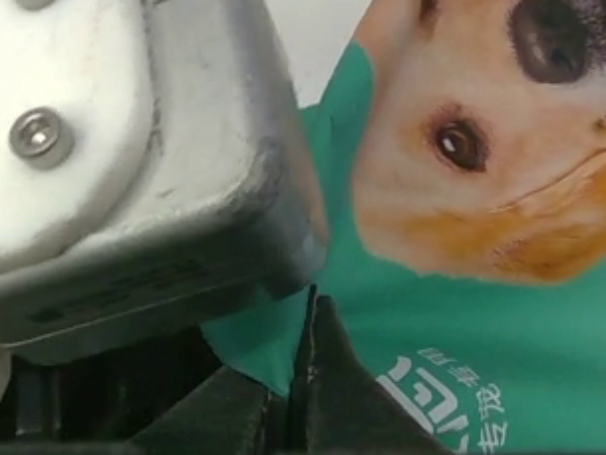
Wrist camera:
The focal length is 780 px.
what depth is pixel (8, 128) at Approx. 0.076 meters.
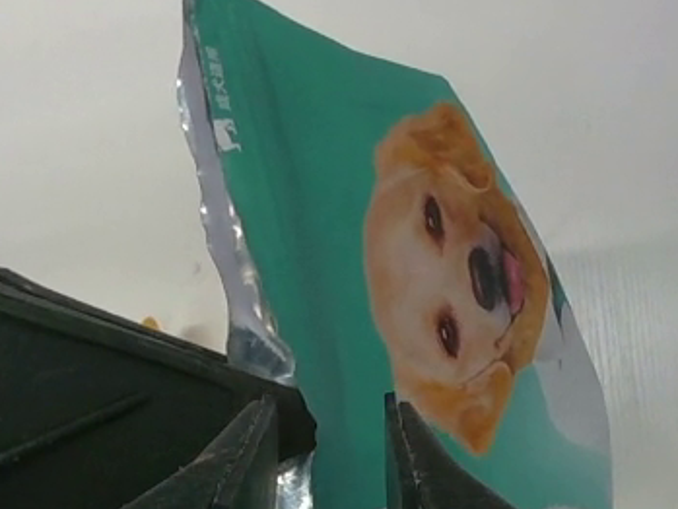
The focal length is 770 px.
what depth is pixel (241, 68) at Approx. 0.192 meters.
